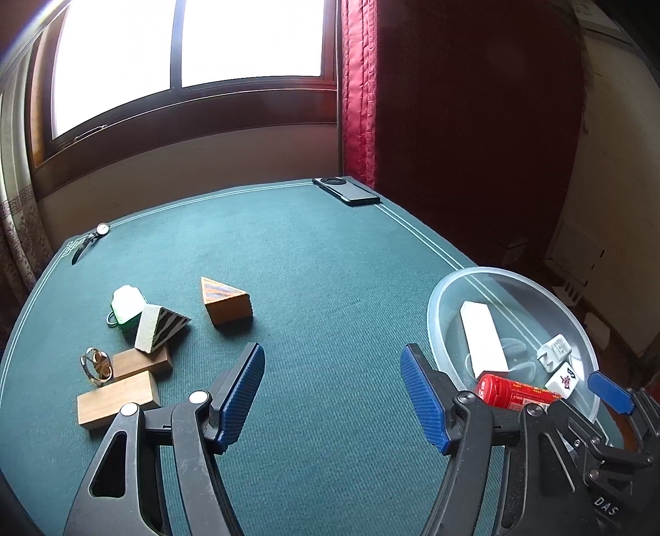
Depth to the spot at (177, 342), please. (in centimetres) 20.2 centimeters
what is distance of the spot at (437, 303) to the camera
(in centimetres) 21.2 centimeters
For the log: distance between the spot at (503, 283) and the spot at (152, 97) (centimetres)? 94.6 centimeters
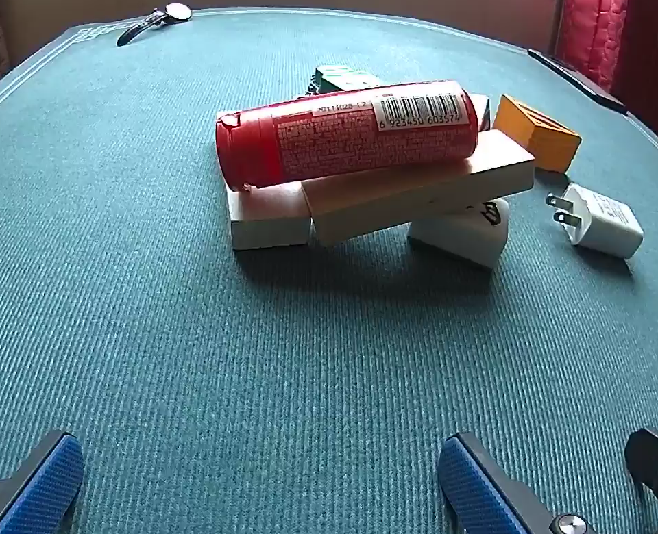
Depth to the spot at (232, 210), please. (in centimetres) 15.2 centimeters
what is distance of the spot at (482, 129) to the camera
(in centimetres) 20.1 centimeters
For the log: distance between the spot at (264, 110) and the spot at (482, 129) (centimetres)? 12.0 centimeters
